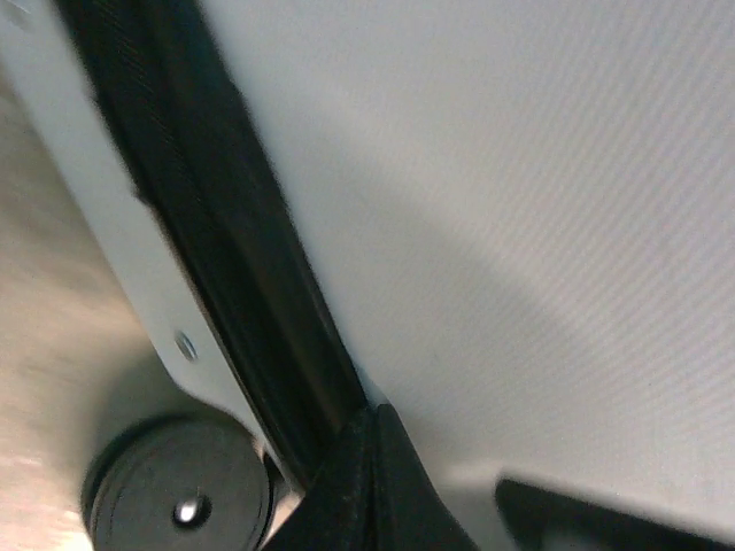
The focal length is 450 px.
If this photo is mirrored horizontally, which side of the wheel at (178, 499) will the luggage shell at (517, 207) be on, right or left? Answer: left
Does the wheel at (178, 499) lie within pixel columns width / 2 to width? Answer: no
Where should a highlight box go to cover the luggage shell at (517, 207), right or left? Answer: right
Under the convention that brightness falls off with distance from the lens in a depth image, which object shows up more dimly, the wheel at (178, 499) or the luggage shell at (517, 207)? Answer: the wheel
